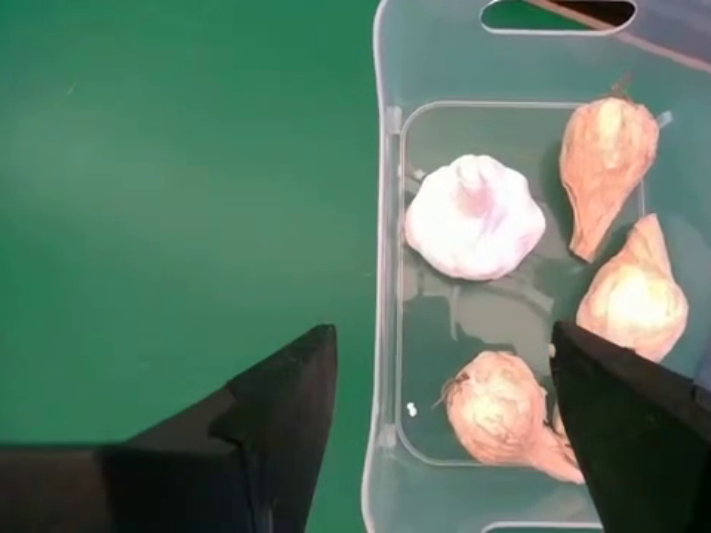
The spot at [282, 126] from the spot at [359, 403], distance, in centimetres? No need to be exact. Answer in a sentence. A straight line from the spot at [282, 126] to the spot at [359, 403] would be 14 centimetres long.
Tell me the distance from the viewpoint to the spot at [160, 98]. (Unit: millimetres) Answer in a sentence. The z-distance from the camera to the spot at [160, 98] is 250 millimetres.
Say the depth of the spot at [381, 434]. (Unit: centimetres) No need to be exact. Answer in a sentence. Seen from the camera, the spot at [381, 434] lies at a depth of 22 centimetres.
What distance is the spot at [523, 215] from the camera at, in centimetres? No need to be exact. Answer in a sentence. Measured from the camera, the spot at [523, 215] is 19 centimetres away.
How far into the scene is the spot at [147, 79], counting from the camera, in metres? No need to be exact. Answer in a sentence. The z-distance from the camera to the spot at [147, 79] is 0.25 metres.
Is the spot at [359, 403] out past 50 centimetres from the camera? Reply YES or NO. NO
